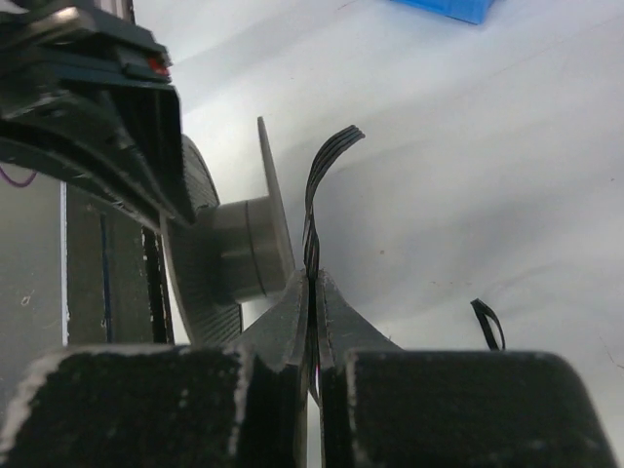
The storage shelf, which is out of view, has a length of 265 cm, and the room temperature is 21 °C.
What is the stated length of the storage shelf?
265 cm
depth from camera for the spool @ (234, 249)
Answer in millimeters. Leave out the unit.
264
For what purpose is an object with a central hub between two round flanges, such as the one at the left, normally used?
It is normally used to wind and store flexible material such as wire, thread or cord.
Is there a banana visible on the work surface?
No, there is no banana visible on the work surface.
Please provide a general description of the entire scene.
The view looks down past dark gripper jaws toward a pale work surface, with a thin black strand rising at the centre. A grey spool stands at the left beside a black mechanical device that resembles another gripper. Part of a blue object appears at the top edge, and a short dark piece is visible at the lower right.
